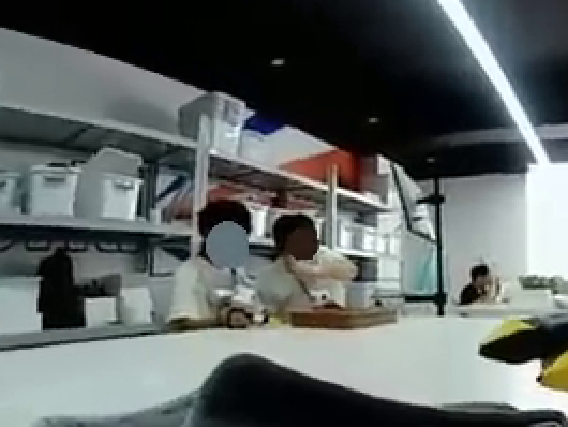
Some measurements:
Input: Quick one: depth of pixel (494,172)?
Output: Measured from the camera, pixel (494,172) is 5.54 m away.
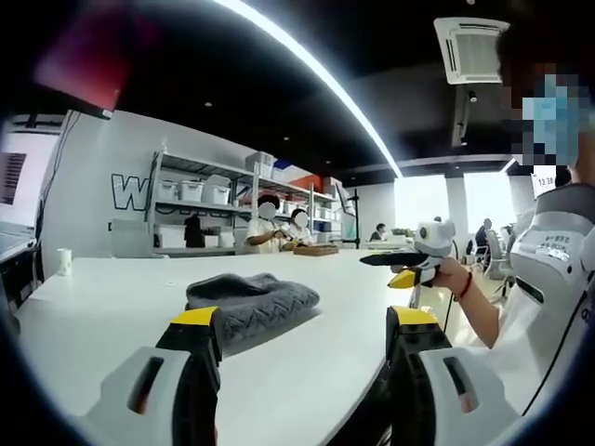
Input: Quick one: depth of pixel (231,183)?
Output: Measured from the camera, pixel (231,183) is 3.28 m away.
